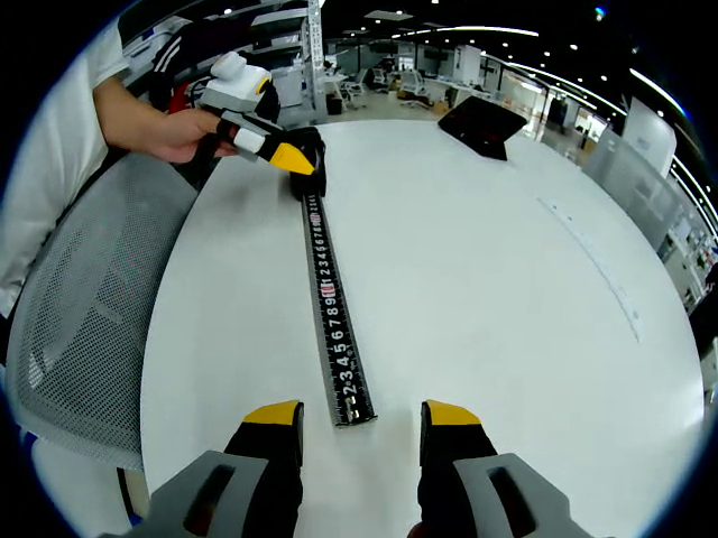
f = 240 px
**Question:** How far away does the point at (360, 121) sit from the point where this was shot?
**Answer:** 0.519 m

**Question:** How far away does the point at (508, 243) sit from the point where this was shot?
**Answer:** 0.235 m

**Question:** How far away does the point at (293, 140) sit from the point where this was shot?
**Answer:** 0.250 m

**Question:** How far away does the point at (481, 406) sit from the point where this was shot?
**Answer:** 0.139 m

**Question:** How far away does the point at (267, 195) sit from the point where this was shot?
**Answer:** 0.297 m

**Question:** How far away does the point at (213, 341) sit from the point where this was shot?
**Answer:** 0.168 m

